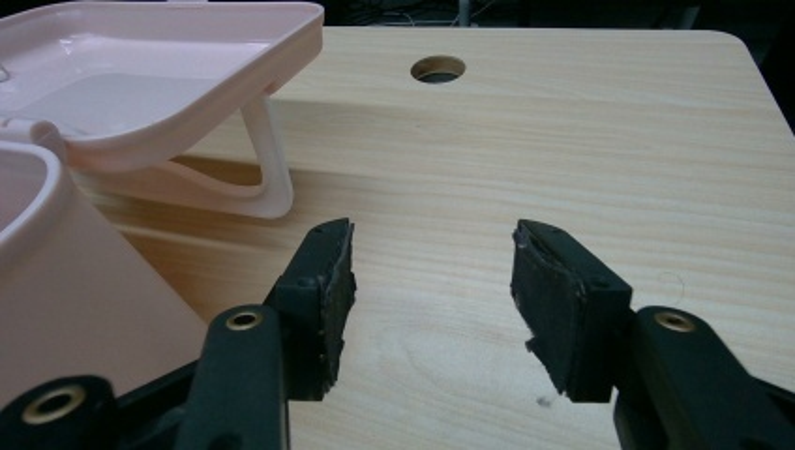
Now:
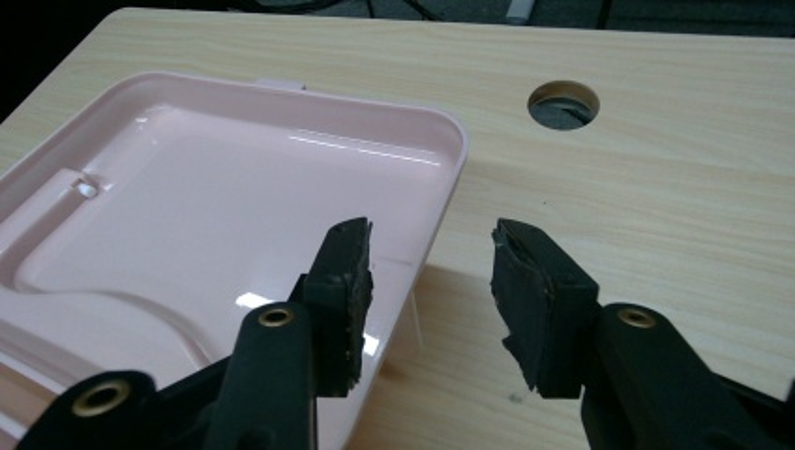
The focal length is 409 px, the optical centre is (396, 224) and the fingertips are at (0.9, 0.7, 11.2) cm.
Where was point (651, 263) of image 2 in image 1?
[498, 156]
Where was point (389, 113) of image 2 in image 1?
[270, 10]
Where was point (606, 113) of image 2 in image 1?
[470, 72]
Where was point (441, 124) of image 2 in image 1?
[310, 13]
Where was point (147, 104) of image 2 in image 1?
[72, 31]
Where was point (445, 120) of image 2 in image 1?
[313, 9]
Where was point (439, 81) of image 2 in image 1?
[342, 60]
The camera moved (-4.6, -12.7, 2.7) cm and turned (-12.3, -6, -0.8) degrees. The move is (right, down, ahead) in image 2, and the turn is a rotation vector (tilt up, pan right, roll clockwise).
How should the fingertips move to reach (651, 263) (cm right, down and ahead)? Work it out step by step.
In image 1: (498, 156)
Lens distortion: small
Corrected for the turn = (498, 156) rotated by (12.3, 6, 0.8) degrees = (555, 59)
Disparity in y = 59 - 263 = -204 px
Pixels from centre = 59 - 224 = -165 px
Depth = (focal length * move down - pixels from centre * move ahead) / disparity = (409 * (-12.7) - (-165) * 2.7) / (-204) = (-5194.3 - (-445.5)) / (-204) = -4748.8 / (-204) = 23.3 cm
Right of the camera = (x - centre x) * depth / focal length = (651 - 396) * 23.3 / 409 = 14.5 cm
Down from the camera = (y - centre y) * depth / focal length = (263 - 224) * 23.3 / 409 = 2.2 cm
From the fingertips = (right, down, depth) - fingertips = (14.5, 2.2, 23.3) - (0.9, 0.7, 11.2) = (13.6, 1.5, 12.1) cm
If I closed now, would that point be between the fingertips? no
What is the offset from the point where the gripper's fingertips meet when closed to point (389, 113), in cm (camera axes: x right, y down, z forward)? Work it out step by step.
In image 1: (270, 10)
Lens distortion: small
Corrected for the turn = (270, 10) rotated by (12.3, 6, 0.8) degrees = (304, -111)
Disparity in y = -111 - 113 = -224 px
Pixels from centre = -111 - 224 = -335 px
Depth = (focal length * move down - pixels from centre * move ahead) / disparity = (409 * (-12.7) - (-335) * 2.7) / (-224) = (-5194.3 - (-904.5)) / (-224) = -4289.8 / (-224) = 19.2 cm
Right of the camera = (x - centre x) * depth / focal length = (389 - 396) * 19.2 / 409 = -0.3 cm
Down from the camera = (y - centre y) * depth / focal length = (113 - 224) * 19.2 / 409 = -5.2 cm
From the fingertips = (right, down, depth) - fingertips = (-0.3, -5.2, 19.2) - (0.9, 0.7, 11.2) = (-1.2, -5.9, 8.0) cm
If I closed now, would that point be between the fingertips? no
